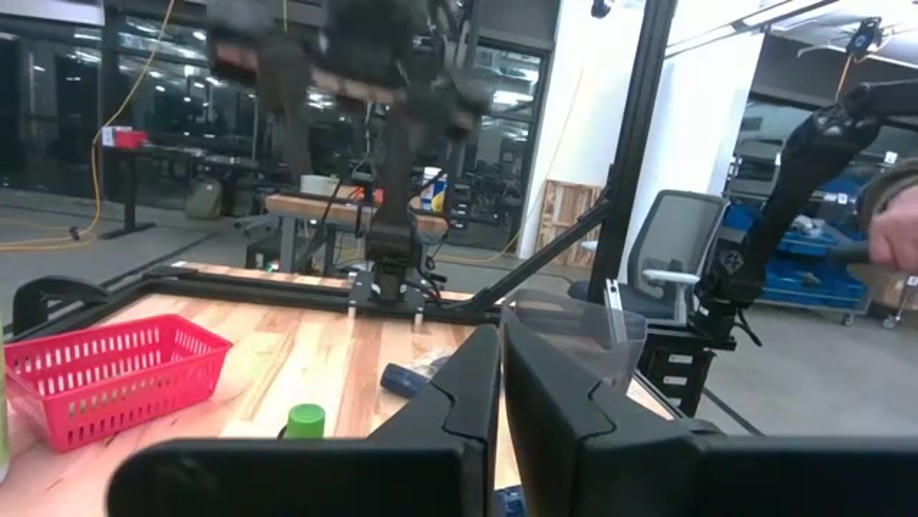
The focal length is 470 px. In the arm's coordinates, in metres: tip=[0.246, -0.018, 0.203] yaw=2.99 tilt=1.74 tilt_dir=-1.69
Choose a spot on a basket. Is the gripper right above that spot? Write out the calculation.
Basket: at (101, 385)
Where the gripper would land: below the image
Error right in the image ≈ -0.270 m
Error up in the image ≈ 0.228 m
Image right, in the arm's axes = (cos(yaw), sin(yaw)) = (cos(2.99), sin(2.99)) = (-0.989, 0.151)
Image up, in the arm's axes = (-sin(yaw), cos(yaw)) = (-0.151, -0.989)
Move = error right × image right + error up × image up = -0.270 × (-0.989, 0.151) + 0.228 × (-0.151, -0.989) = (0.233, -0.266) m
New position = tip + move = (0.246, -0.018) + (0.233, -0.266) = (0.479, -0.284) m
Distance to move = √(0.233² + (-0.266)²) = 0.354 m
Lined up (within 0.02 m)? 0.354 ≥ 0.02, so no
